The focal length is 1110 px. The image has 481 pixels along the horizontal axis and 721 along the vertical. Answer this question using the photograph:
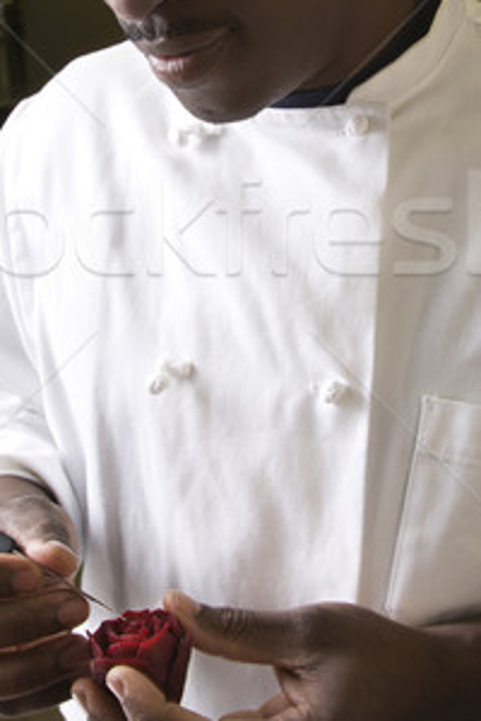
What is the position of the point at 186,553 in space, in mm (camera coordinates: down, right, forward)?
(150, -43, 894)

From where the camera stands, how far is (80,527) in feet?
3.30

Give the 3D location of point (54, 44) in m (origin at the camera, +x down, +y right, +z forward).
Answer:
(-1.32, -0.78, 4.52)

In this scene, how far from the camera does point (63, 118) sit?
1028 millimetres

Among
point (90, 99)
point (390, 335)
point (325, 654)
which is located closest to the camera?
point (325, 654)

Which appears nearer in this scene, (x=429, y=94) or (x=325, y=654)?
(x=325, y=654)

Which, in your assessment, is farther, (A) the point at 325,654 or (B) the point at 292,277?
(B) the point at 292,277

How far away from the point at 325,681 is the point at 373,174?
14.6 inches

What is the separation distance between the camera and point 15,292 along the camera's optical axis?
103 cm

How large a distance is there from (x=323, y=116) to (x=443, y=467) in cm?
28

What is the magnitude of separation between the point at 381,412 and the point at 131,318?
0.76 feet

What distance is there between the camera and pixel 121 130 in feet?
3.25

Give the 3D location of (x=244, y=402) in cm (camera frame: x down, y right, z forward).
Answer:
(3, 0, 86)

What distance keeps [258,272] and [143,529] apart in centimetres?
23

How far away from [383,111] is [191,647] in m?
0.41

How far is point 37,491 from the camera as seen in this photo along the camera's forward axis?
3.13 ft

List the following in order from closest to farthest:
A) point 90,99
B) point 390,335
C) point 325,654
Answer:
1. point 325,654
2. point 390,335
3. point 90,99

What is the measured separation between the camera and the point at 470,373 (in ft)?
2.67

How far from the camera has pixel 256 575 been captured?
87cm

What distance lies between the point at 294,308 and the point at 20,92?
372 cm

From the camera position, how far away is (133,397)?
91cm

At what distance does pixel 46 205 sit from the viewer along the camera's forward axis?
101 centimetres

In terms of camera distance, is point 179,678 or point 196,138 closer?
point 179,678
